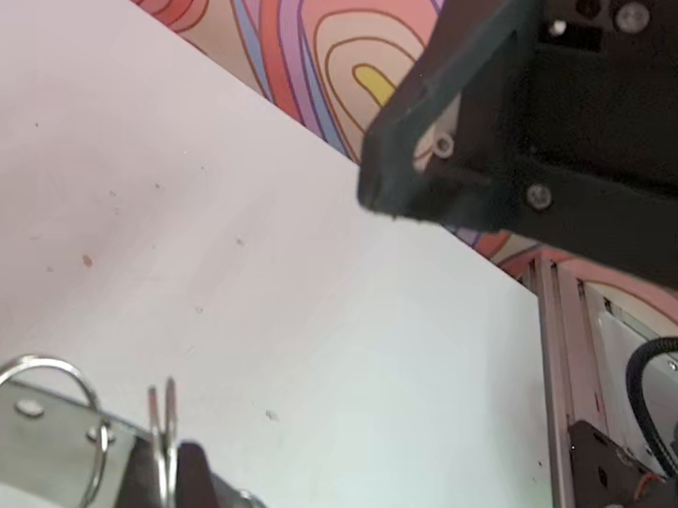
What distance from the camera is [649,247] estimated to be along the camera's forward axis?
17.3 cm

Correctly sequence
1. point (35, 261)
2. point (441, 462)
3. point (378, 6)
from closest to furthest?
point (35, 261), point (441, 462), point (378, 6)

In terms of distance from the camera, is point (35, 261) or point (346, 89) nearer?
point (35, 261)

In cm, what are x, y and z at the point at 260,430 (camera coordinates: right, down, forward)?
(-4.7, 9.0, 37.6)

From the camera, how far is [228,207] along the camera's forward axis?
1.587 feet

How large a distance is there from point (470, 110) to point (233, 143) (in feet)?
1.320

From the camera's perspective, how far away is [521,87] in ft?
0.565

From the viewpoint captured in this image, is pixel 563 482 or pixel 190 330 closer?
pixel 190 330

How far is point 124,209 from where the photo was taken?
1.364ft

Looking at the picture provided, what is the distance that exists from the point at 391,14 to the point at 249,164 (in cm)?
22.7

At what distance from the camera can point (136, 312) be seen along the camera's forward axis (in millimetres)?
368

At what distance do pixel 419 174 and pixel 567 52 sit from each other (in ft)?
0.208

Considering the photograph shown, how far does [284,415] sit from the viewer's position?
0.393 meters

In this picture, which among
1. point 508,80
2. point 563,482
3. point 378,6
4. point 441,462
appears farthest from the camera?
point 378,6

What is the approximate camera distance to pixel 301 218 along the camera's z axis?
0.530 m

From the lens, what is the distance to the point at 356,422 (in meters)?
0.427

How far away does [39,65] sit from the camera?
0.456 metres

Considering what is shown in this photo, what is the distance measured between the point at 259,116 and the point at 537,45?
45.3cm

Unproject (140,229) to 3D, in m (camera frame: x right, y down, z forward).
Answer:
(-0.132, -0.014, 0.412)

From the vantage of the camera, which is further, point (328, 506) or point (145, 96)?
point (145, 96)

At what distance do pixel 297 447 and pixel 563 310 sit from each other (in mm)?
375

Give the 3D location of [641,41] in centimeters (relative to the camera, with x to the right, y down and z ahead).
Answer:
(6.5, -4.6, 15.9)

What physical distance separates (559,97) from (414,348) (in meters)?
0.346
